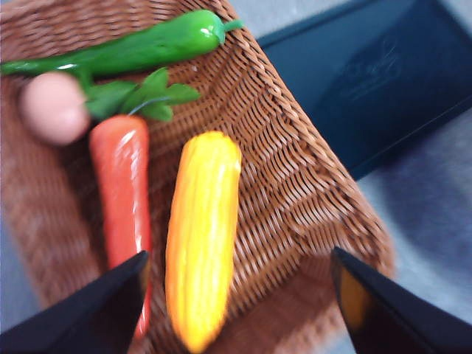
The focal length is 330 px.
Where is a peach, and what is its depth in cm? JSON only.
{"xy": [54, 107], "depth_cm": 23.2}
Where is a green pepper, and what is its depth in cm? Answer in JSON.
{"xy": [133, 48], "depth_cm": 25.7}
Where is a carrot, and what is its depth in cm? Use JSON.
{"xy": [122, 188], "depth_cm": 22.4}
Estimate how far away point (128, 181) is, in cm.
22.6
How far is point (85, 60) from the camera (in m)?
0.26
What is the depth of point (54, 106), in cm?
23.2
